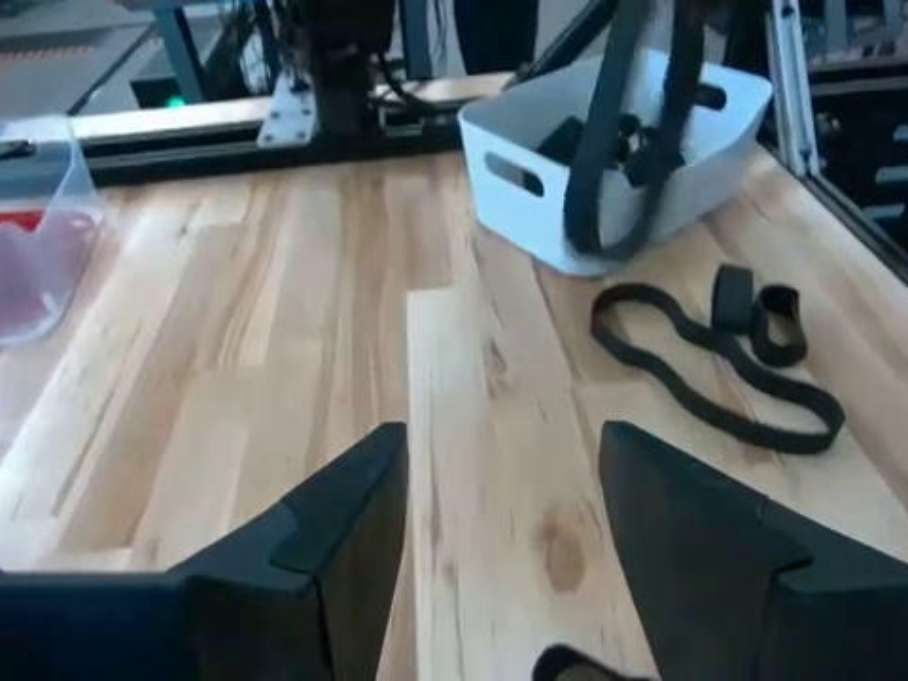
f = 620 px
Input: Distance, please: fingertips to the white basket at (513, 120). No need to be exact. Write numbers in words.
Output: thirty-eight centimetres
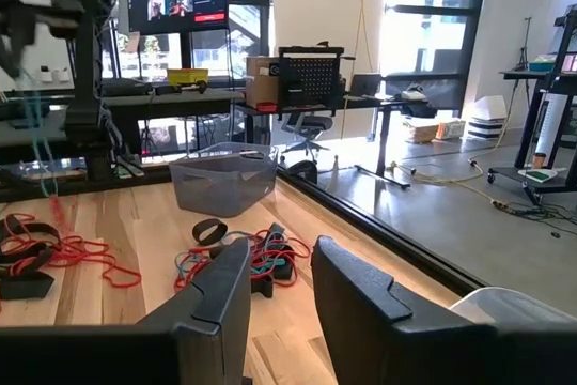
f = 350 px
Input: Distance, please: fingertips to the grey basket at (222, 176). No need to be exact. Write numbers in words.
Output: forty-four centimetres
